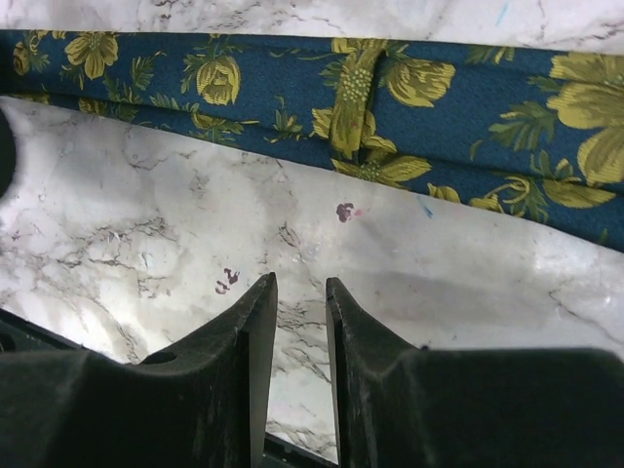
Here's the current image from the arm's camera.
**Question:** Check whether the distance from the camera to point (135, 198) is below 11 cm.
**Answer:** No.

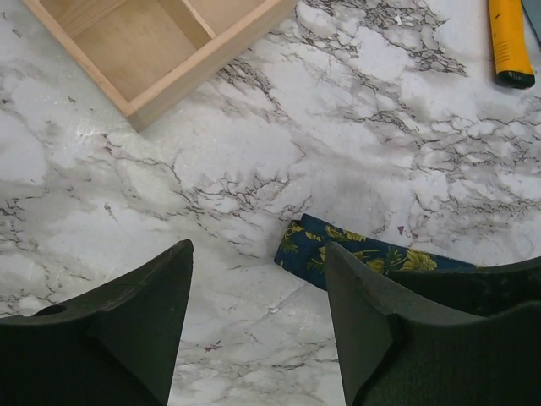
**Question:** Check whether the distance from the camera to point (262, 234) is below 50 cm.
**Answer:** Yes.

